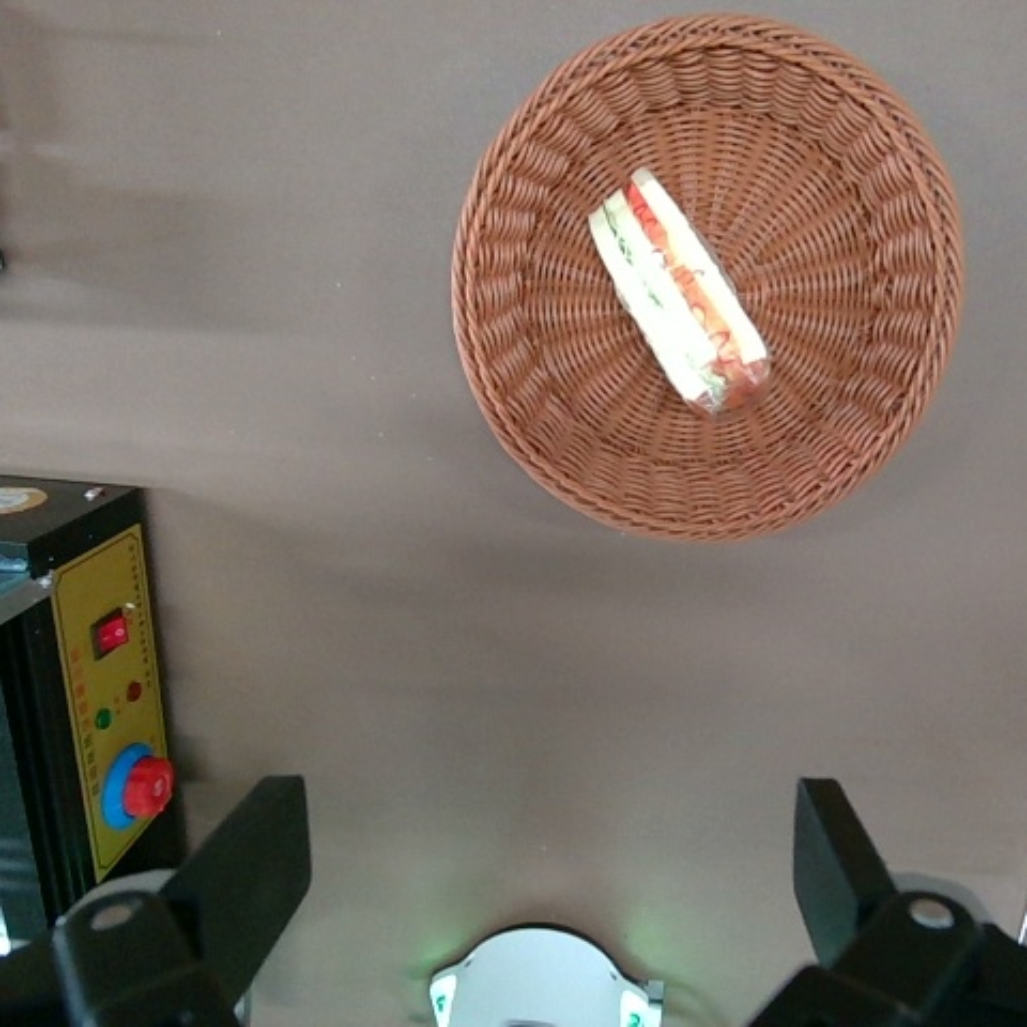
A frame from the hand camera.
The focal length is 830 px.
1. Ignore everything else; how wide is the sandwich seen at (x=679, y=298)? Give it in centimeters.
5.1 centimeters or so.
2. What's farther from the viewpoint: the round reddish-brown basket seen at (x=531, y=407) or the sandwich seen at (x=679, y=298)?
The round reddish-brown basket is further away.
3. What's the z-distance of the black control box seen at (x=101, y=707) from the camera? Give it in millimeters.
It's about 544 millimeters away.
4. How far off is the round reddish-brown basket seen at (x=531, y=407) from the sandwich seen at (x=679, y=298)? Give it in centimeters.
About 13.0 centimeters.
